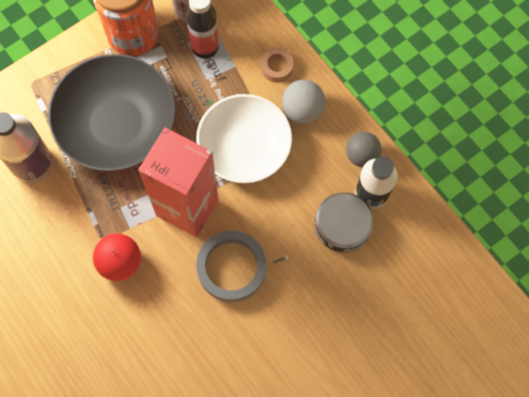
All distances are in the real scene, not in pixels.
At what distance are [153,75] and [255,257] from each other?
0.322 meters

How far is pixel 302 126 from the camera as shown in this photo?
4.248 feet

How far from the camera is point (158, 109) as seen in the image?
4.208ft

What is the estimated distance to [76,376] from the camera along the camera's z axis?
117.4cm

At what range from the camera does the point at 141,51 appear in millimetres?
1315

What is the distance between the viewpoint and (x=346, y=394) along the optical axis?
1.171m

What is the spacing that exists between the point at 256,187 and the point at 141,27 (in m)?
0.296

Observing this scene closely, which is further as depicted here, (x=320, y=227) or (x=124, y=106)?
(x=124, y=106)

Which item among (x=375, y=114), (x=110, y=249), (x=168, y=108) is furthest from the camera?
(x=375, y=114)

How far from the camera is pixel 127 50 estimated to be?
4.273 ft

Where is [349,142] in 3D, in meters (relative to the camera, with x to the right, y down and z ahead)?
(0.127, -0.083, 1.246)

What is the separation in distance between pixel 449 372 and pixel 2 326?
2.105 ft

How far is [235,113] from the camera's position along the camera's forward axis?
1.286m

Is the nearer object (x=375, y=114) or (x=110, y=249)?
(x=110, y=249)

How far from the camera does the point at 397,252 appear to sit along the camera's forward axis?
1235mm

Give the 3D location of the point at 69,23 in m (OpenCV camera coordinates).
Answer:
(-0.538, -0.481, 2.291)

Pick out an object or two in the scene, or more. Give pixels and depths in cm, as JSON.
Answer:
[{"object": "bottle", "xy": [23, 149], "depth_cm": 115.5}]

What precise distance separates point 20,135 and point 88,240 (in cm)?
18.9
